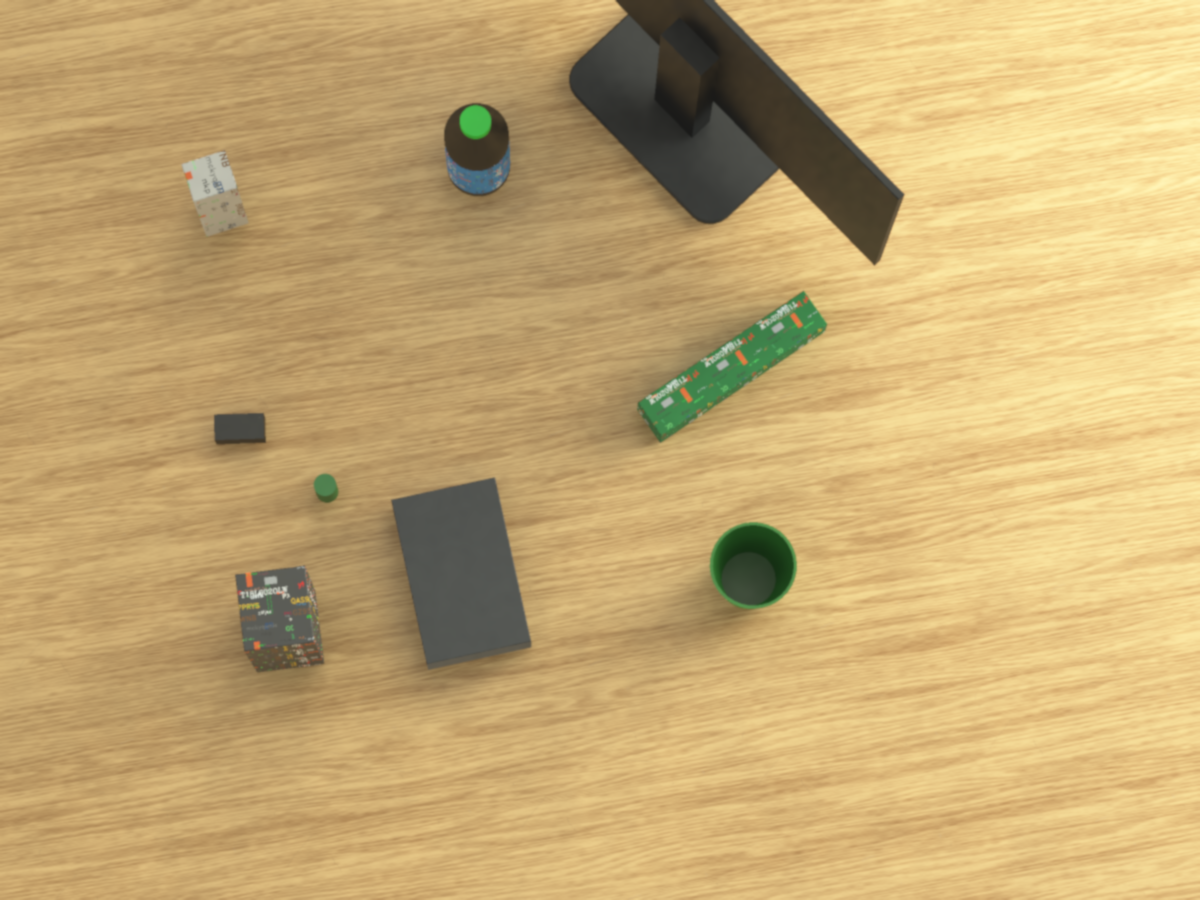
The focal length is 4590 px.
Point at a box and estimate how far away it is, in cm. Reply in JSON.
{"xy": [461, 573], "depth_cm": 450.2}
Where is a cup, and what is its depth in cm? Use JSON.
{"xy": [753, 565], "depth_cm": 455.7}
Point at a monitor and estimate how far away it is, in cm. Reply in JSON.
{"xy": [725, 120], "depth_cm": 462.0}
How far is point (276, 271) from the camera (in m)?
4.601
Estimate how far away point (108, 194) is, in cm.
461.1
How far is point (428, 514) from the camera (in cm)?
451.0
